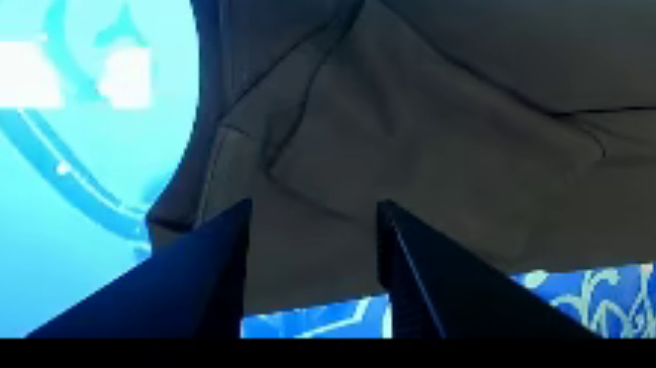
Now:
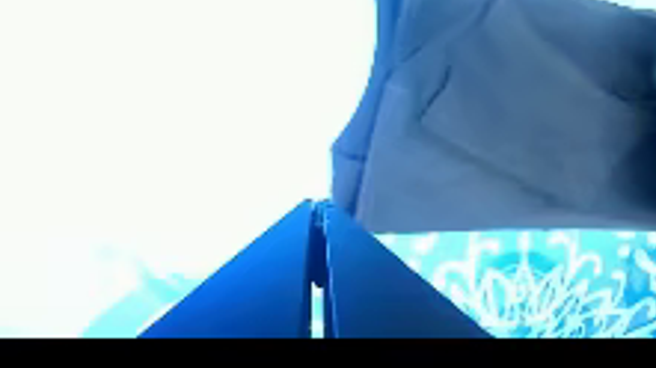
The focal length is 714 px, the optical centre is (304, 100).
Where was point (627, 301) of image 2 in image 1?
out of view
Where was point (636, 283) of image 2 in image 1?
out of view
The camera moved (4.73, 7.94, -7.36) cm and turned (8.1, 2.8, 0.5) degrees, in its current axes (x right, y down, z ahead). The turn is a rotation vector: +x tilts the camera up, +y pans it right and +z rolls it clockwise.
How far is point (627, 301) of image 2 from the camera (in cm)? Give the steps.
In image 1: out of view, so can't triangulate
Estimated depth ≈ 62.3 cm
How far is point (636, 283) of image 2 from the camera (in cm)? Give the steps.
In image 1: out of view, so can't triangulate
Estimated depth ≈ 62.3 cm
